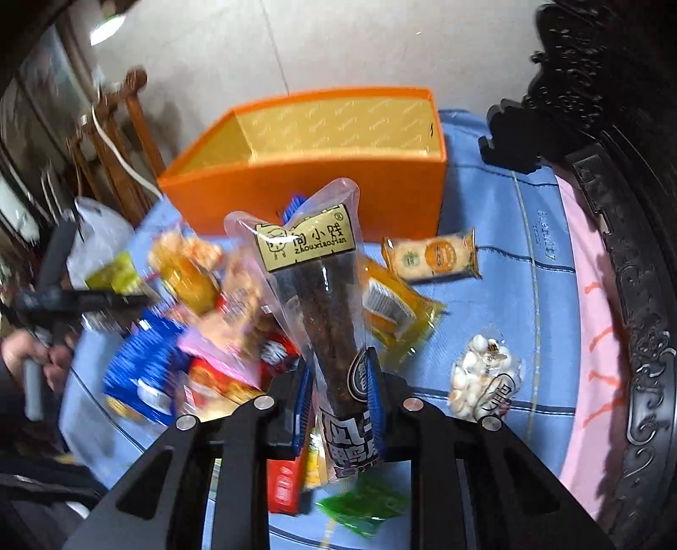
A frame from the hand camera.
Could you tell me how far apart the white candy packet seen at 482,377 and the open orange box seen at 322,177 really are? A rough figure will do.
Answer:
208 millimeters
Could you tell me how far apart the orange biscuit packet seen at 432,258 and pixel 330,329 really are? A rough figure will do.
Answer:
170 millimeters
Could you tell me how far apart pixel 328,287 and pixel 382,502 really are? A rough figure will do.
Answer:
171 millimeters
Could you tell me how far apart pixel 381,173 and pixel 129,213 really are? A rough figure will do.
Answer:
866 millimeters
